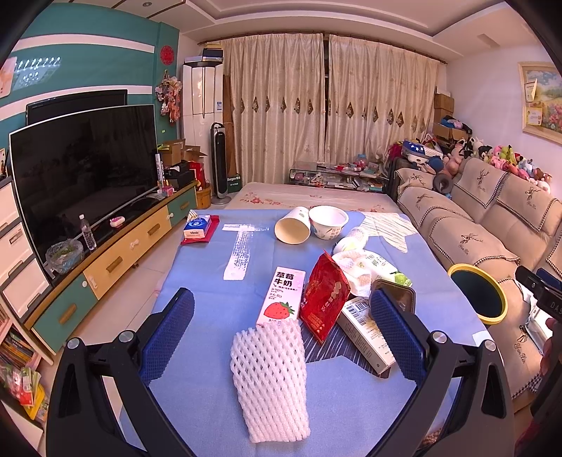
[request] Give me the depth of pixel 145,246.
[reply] 1.49 m
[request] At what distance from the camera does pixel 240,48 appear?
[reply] 2.15 m
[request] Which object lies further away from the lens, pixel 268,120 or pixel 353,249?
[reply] pixel 268,120
